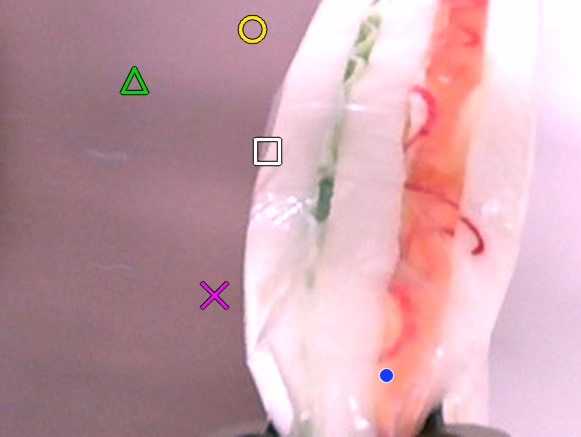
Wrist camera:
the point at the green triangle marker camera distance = 0.315m
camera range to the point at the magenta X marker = 0.333m
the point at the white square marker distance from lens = 0.147m
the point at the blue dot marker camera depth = 0.126m
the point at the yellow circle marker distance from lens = 0.304m
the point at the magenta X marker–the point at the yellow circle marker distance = 0.103m
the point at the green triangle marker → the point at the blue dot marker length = 0.215m
